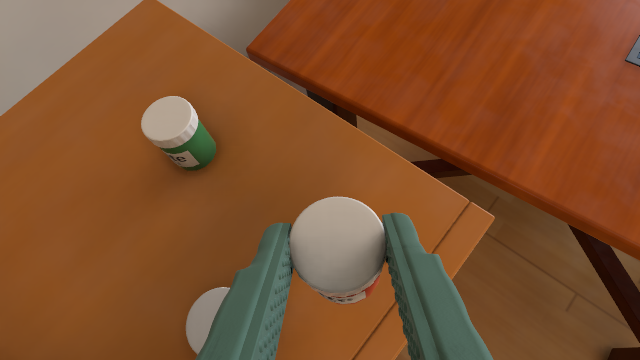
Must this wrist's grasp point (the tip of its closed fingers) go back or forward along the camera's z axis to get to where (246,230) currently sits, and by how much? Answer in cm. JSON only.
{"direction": "forward", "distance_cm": 12.2}

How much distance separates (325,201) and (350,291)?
1.42 inches

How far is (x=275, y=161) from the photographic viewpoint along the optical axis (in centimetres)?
31.0

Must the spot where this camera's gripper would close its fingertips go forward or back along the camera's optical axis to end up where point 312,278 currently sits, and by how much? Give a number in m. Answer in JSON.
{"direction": "back", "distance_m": 0.021}

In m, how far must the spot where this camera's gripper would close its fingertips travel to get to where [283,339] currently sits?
0.123

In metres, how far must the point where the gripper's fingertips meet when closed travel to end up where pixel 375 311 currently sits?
0.112

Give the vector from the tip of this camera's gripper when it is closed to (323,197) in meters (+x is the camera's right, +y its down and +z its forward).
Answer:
(-0.005, -0.011, 0.126)

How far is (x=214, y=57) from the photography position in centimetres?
36.3

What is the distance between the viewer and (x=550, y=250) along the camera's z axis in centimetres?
116.4

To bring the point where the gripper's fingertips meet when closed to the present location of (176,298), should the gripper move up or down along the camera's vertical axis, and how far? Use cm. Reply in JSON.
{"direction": "down", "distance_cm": 5.9}

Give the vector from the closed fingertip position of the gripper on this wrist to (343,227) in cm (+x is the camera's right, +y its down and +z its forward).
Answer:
(0.1, -0.5, -1.4)

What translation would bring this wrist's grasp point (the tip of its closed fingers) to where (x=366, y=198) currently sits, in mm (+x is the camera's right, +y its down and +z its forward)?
(27, -10, 121)

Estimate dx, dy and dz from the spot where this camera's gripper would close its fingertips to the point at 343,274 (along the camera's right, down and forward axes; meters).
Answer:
(0.001, 0.011, -0.022)

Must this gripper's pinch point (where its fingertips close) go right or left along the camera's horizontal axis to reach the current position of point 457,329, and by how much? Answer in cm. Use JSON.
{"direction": "right", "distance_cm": 2.4}

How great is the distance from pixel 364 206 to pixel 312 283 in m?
0.036

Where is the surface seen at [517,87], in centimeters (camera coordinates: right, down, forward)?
(25.7, -12.0, 50.7)

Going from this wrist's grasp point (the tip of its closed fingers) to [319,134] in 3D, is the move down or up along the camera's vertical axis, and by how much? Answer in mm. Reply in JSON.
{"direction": "up", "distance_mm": 61}

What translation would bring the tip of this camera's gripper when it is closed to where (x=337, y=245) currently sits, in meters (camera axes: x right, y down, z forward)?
(-0.001, 0.001, -0.017)

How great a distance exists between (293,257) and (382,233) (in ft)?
0.116

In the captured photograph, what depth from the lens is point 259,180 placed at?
0.999 feet
